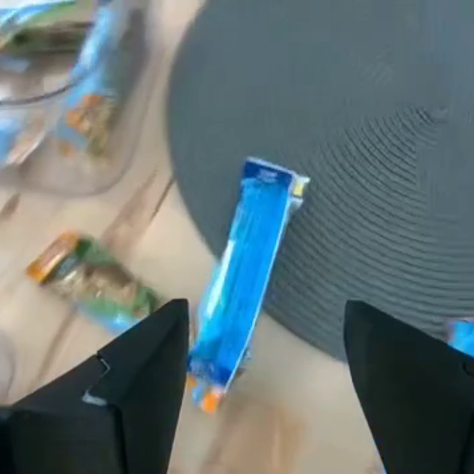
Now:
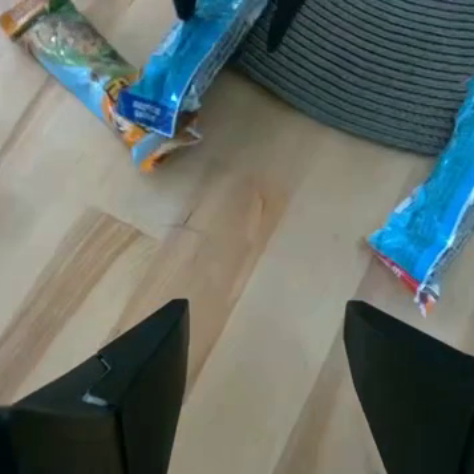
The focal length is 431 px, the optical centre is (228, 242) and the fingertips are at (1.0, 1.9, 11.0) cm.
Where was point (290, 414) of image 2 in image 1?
out of view
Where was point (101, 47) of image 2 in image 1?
[137, 293]
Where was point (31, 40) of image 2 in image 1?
[67, 292]
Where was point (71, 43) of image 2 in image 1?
[108, 294]
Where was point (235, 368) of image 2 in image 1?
out of view
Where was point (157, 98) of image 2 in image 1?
[213, 358]
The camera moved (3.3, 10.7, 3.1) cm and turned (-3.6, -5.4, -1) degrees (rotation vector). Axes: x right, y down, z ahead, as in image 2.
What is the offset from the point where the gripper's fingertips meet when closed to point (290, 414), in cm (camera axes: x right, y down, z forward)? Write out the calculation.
In image 1: out of view, so can't triangulate
Depth by eye ≈ 17.2 cm
Right of the camera = (x - centre x) · depth / focal length = (290 - 228) · 17.2 / 431 = 2.5 cm
Down from the camera = (y - centre y) · depth / focal length = (414 - 242) · 17.2 / 431 = 6.9 cm
From the fingertips = (right, down, depth) - fingertips = (2.5, 6.9, 17.2) - (1.0, 1.9, 11.0) = (1.5, 5.0, 6.2) cm
If I closed now, would that point be between the fingertips? no
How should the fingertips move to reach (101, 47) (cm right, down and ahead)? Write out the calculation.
In image 1: (137, 293)
Lens distortion: small
Corrected for the turn = (137, 293) rotated by (3.6, 5.4, 1) degrees = (178, 264)
Disparity in y = 264 - 47 = 217 px
Pixels from centre = 264 - 242 = 22 px
Depth = (focal length · move down - pixels from centre · move ahead) / disparity = (431 · 10.7 - 22 · 3.1) / 217 = (4611.7 - 68.2) / 217 = 4543.5 / 217 = 20.9 cm
Right of the camera = (x - centre x) · depth / focal length = (101 - 228) · 20.9 / 431 = -6.2 cm
Down from the camera = (y - centre y) · depth / focal length = (47 - 242) · 20.9 / 431 = -9.5 cm
From the fingertips = (right, down, depth) - fingertips = (-6.2, -9.5, 20.9) - (1.0, 1.9, 11.0) = (-7.2, -11.4, 9.9) cm
If I closed now, would that point be between the fingertips? no
